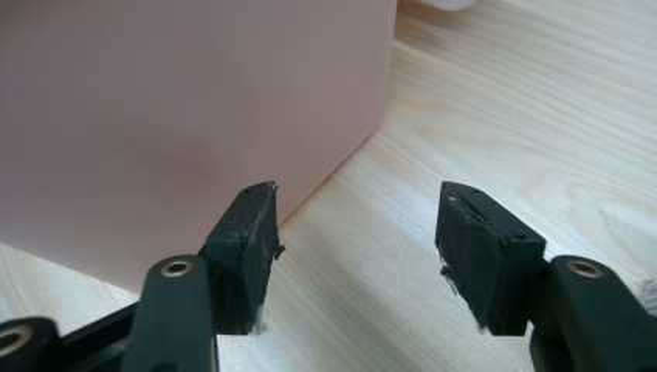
Camera distance of the surface at [200, 264]?
a) 4 cm b) 2 cm c) 11 cm d) 7 cm
Answer: d)
how far away is the surface at [445, 349] from the camera in this shot
a) 13 cm b) 6 cm
Answer: a)
I want to know how far the surface at [200, 264] is from the surface at [598, 343].
a) 11 cm b) 7 cm
Answer: b)
Say which is more distant from the camera: the surface at [598, 343] or the surface at [476, 335].
a) the surface at [598, 343] b) the surface at [476, 335]
Answer: b)
The surface at [636, 17] closer than 16 cm to the lens?
a) No b) Yes
Answer: a)
What distance separates the surface at [485, 233] from the camera?
a) 12 cm b) 7 cm c) 5 cm d) 19 cm
Answer: b)
So how far is the surface at [445, 349] from the surface at [485, 233]?
a) 7 cm b) 18 cm c) 5 cm d) 11 cm
Answer: a)
